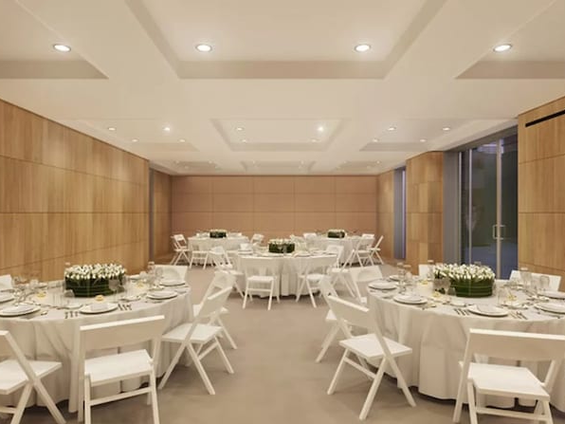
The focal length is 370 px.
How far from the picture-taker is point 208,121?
610cm

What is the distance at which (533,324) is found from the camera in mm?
2753

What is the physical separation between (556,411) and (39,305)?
4.16 metres

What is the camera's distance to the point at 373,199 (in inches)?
559

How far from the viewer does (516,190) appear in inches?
270

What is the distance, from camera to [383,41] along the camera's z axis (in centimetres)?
372

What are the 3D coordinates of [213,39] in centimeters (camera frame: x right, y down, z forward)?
(-68, -170, 363)

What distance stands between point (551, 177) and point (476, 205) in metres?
3.50

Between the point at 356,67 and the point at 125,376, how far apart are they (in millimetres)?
3738

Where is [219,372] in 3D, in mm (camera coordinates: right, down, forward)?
(-606, 1538, 3546)

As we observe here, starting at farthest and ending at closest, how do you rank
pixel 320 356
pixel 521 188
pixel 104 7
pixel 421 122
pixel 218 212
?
pixel 218 212, pixel 421 122, pixel 521 188, pixel 320 356, pixel 104 7

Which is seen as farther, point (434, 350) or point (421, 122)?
point (421, 122)

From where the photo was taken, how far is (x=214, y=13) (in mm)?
3172

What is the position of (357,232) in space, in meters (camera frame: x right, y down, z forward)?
(2.84, 0.79, 14.04)

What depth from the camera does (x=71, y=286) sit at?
11.0ft

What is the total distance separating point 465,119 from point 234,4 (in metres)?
4.43

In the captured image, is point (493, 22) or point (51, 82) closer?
point (493, 22)

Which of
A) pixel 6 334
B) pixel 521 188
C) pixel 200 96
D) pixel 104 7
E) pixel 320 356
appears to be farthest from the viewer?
pixel 521 188

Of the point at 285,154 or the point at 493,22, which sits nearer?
the point at 493,22

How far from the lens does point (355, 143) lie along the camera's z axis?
810cm

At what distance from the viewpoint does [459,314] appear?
9.44ft

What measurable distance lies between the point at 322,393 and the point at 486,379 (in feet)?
4.34

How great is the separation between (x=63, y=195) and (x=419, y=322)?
607 centimetres
